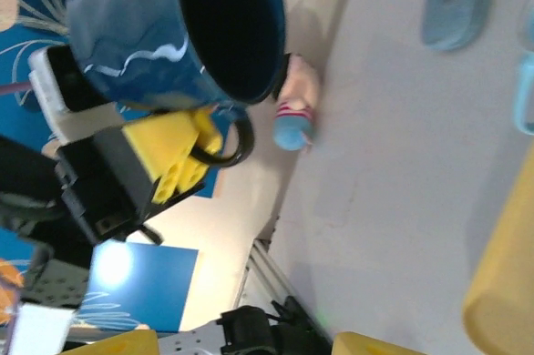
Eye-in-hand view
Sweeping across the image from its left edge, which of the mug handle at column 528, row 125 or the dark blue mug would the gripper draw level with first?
The dark blue mug
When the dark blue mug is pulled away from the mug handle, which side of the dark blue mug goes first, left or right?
Left
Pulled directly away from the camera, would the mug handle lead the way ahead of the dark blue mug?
Yes
